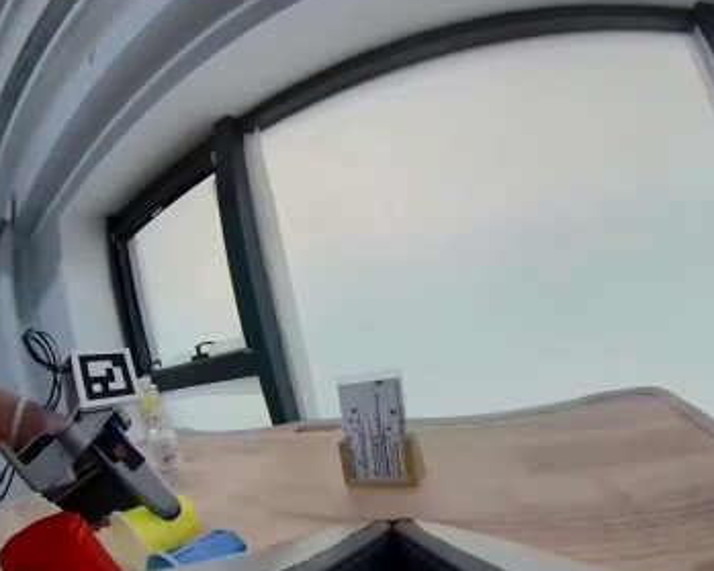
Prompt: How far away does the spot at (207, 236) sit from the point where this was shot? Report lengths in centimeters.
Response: 124.1 centimeters

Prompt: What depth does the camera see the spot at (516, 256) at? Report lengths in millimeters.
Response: 801 millimeters

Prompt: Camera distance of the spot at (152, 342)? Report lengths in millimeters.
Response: 1443 millimeters

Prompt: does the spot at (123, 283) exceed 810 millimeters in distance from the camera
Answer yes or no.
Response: Yes

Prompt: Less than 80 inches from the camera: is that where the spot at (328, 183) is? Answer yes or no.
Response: Yes

